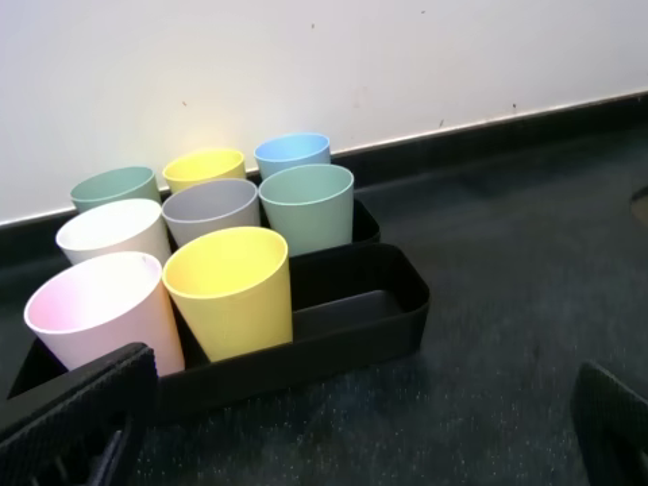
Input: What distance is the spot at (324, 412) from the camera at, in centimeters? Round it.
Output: around 27 cm
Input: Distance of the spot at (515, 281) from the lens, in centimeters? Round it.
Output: around 35 cm
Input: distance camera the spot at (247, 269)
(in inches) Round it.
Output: around 12 in
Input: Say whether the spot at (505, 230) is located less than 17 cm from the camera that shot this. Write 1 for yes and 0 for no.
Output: 0
